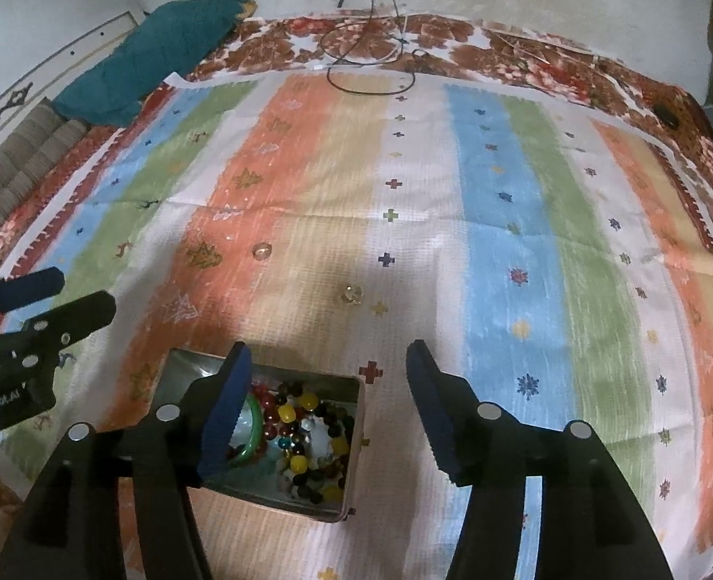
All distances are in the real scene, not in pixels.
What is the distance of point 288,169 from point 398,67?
1.319 ft

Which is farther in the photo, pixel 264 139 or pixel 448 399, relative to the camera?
pixel 264 139

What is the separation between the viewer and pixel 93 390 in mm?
231

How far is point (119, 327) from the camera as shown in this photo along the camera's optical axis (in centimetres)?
27.1

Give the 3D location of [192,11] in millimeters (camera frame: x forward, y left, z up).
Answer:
(605, 472, 819)

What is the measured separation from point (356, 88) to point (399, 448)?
560 millimetres

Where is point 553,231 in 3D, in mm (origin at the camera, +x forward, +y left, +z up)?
(331, -233, 65)

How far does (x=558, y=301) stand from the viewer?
0.285 m

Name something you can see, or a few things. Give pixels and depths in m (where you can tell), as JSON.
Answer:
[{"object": "open metal box", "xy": [187, 364], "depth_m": 0.215}, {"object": "yellow-and-dark bead bracelet", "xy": [299, 463]}, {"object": "green bangle", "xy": [257, 428]}]

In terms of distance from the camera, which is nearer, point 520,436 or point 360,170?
point 520,436

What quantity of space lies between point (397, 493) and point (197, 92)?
794 mm

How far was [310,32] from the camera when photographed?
667 millimetres

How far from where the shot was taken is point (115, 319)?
277 mm

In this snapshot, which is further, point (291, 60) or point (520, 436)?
point (291, 60)

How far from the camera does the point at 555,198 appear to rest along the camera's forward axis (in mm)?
361

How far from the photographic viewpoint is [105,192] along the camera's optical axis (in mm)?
402

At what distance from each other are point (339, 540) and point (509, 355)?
0.203m

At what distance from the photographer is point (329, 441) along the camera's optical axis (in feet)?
0.732
